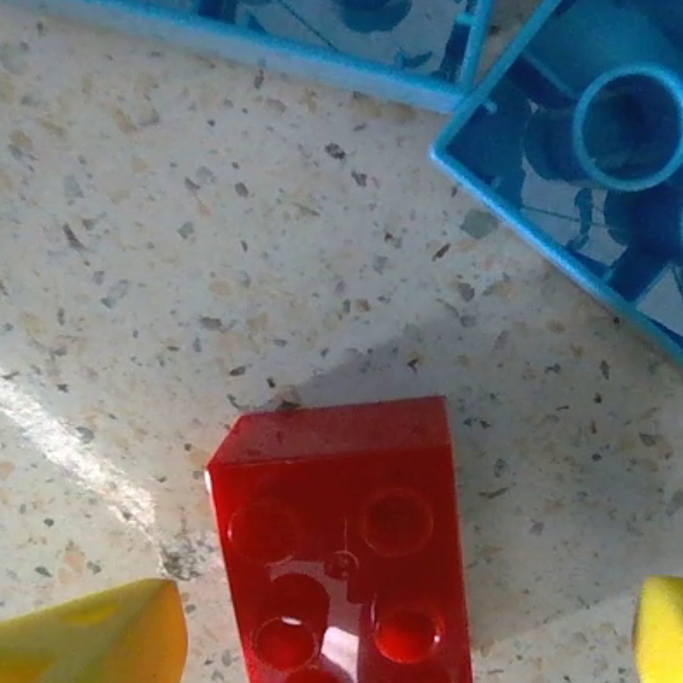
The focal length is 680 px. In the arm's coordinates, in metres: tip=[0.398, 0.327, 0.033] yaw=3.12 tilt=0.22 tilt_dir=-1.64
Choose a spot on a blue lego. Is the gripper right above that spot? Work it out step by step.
Blue lego: pixel (654, 133)
Spot straight below the gripper: (407, 611)
Error right in the image ≈ 0.030 m
Error up in the image ≈ 0.063 m
Image right, in the arm's axes = (cos(yaw), sin(yaw)) = (cos(3.12), sin(3.12)) = (-1.000, 0.022)
Image up, in the arm's axes = (-sin(yaw), cos(yaw)) = (-0.022, -1.000)
Move = error right * image right + error up * image up = 0.030 * (-1.000, 0.022) + 0.063 * (-0.022, -1.000) = (-0.031, -0.062) m
New position = tip + move = (0.398, 0.327) + (-0.031, -0.062) = (0.367, 0.265) m
Distance to move = sqrt((-0.031)^2 + (-0.062)^2) = 0.069 m
Lined up (within 0.02 m)? 0.069 >= 0.02, so no
